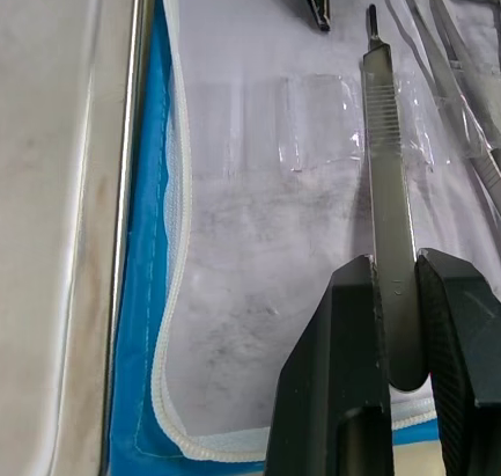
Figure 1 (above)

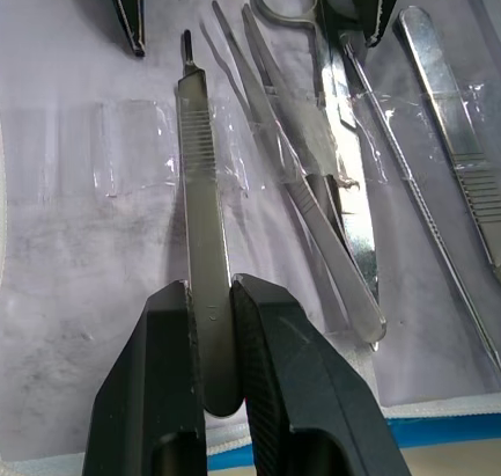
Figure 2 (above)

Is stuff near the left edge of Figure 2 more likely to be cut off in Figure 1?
no
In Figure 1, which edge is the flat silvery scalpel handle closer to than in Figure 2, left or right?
right
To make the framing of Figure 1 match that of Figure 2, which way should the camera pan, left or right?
right
